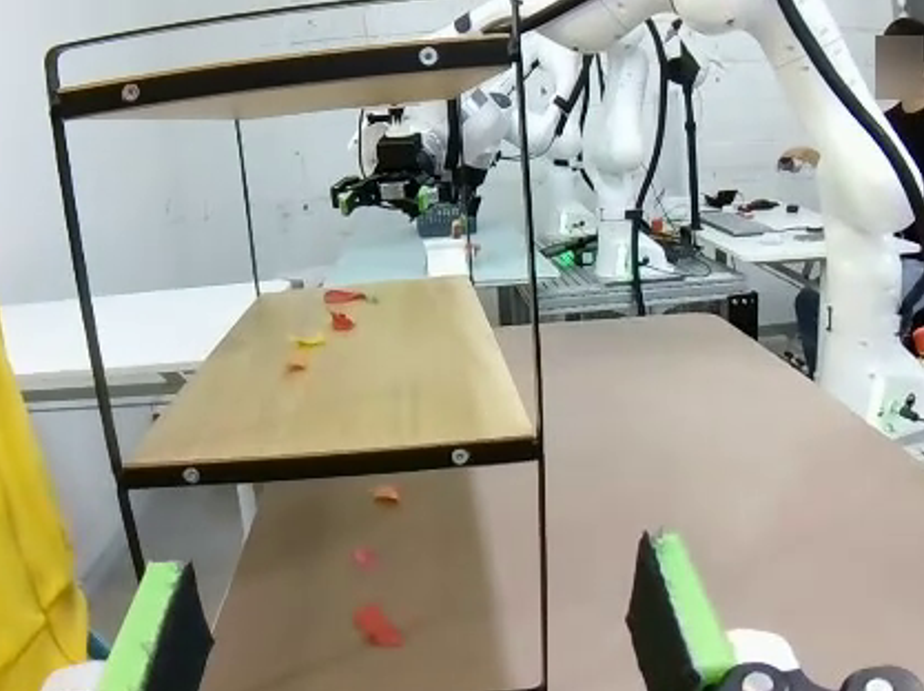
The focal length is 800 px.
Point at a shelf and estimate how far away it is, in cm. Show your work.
Location: (375, 393)
Edges: (178, 396), (507, 368)
Apparent span = √((507 − 178)² + (396 − 368)²) = 330 px
Real span ≈ 19.6 cm
Distance from the camera = focal length × real span ÷ apparent span = 800 × 19.6 ÷ 330 = 47.5 cm
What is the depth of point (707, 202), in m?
2.955
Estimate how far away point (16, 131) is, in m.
2.127
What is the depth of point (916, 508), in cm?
51.9
